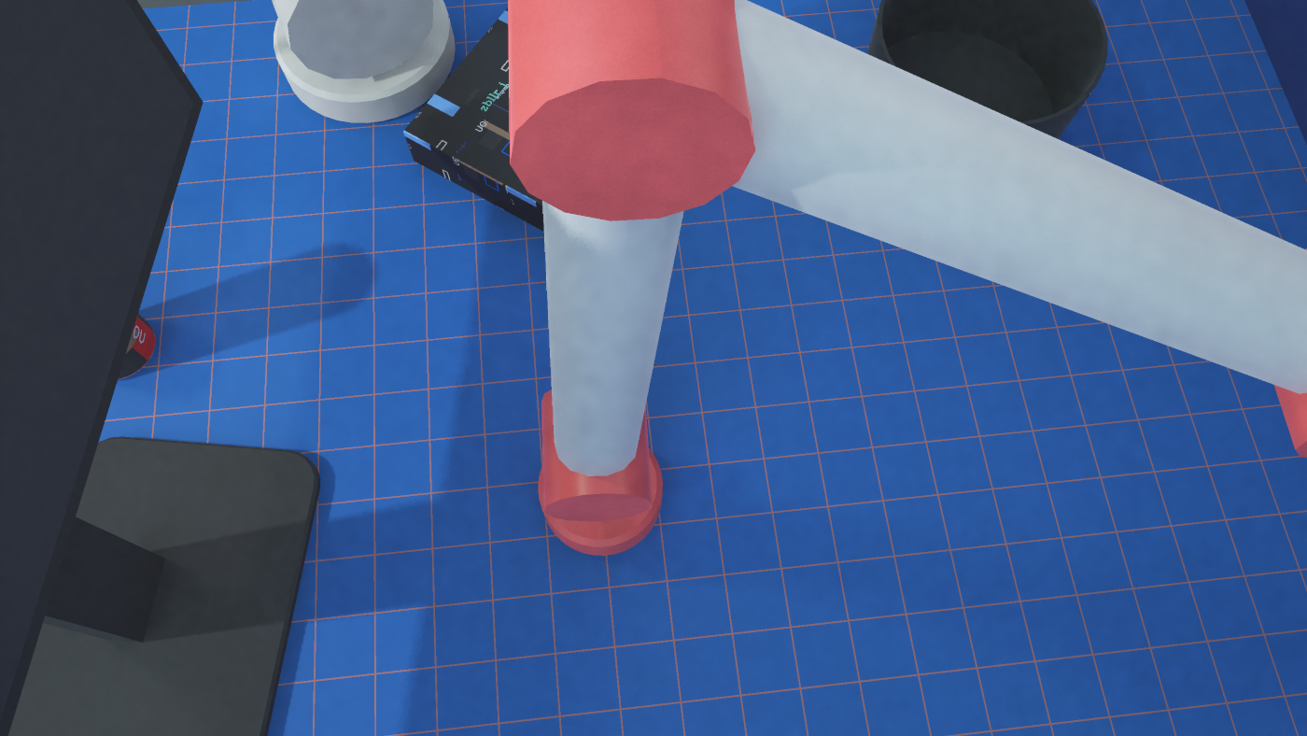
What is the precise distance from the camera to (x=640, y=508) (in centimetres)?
59.6

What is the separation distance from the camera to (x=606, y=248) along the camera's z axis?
1.065 ft

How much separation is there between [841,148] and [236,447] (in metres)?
0.559

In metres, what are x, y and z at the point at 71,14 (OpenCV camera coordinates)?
(-0.297, -0.181, 0.508)

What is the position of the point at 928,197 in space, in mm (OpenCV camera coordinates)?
(79, -49, 287)

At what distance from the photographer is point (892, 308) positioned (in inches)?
29.77

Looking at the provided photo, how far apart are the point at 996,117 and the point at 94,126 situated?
0.471 m

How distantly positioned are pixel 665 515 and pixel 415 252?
0.282m

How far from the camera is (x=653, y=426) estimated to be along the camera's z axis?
718 millimetres

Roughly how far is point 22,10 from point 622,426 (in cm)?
34.7

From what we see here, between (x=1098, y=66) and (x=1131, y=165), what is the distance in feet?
0.365

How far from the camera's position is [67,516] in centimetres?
53.9

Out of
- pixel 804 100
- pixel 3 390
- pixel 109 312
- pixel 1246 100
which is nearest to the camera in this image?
pixel 804 100

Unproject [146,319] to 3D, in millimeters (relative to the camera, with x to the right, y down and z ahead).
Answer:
(-381, -36, 747)

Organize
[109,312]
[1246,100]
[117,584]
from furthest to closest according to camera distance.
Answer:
[1246,100], [117,584], [109,312]

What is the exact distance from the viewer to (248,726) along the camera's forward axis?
62.9 centimetres

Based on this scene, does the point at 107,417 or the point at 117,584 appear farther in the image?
the point at 107,417

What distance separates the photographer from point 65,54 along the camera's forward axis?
506mm

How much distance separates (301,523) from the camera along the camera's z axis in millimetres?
679

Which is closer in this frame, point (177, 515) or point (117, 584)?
point (117, 584)

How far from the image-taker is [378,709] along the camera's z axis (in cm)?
64.3

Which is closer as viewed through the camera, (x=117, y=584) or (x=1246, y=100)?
(x=117, y=584)

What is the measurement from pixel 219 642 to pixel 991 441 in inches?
21.47
